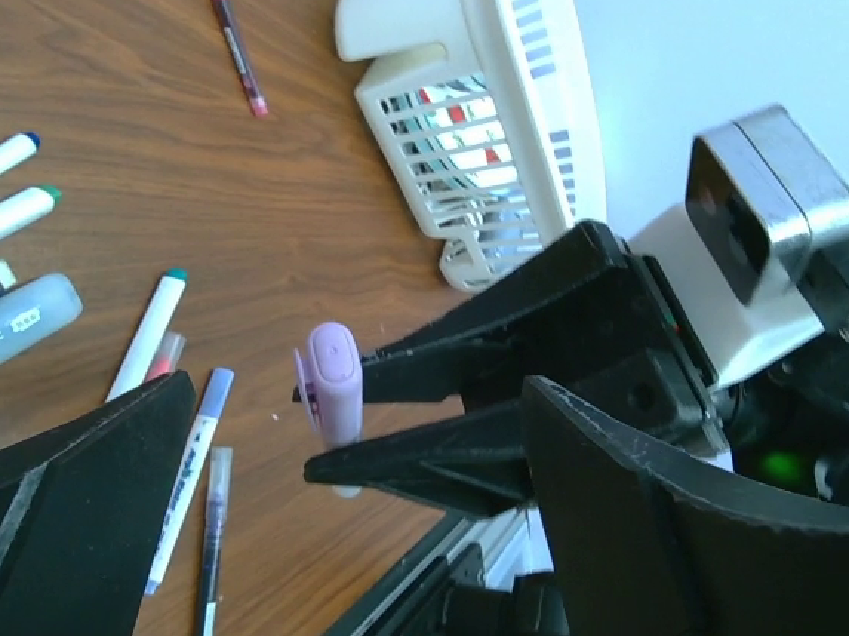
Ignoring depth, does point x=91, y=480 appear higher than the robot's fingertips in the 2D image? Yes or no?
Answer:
No.
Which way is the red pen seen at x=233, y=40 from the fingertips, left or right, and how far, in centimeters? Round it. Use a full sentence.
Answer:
The side-to-side move that centers the gripper on the red pen seen at x=233, y=40 is 9 cm left.
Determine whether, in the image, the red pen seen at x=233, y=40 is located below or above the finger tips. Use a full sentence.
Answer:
In the image, the red pen seen at x=233, y=40 is above the finger tips.
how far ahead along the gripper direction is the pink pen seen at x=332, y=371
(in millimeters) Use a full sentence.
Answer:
Along the tool axis, the pink pen seen at x=332, y=371 sits beyond the tool tip by 12 mm.
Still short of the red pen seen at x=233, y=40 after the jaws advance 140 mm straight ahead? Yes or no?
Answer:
yes
